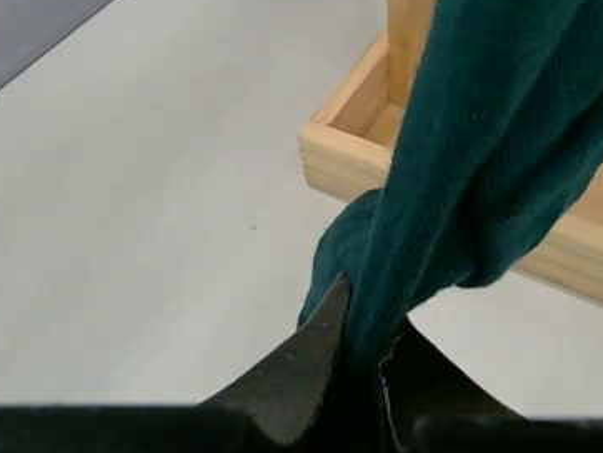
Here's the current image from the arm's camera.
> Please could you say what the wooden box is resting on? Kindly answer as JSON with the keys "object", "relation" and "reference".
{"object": "wooden box", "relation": "on", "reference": "white surface"}
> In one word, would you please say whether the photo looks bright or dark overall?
Bright
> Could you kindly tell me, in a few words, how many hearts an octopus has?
Three hearts
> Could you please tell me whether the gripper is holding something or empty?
The gripper is holding a piece of fabric.
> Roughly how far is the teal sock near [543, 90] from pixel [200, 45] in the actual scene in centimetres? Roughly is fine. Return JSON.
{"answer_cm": 50}
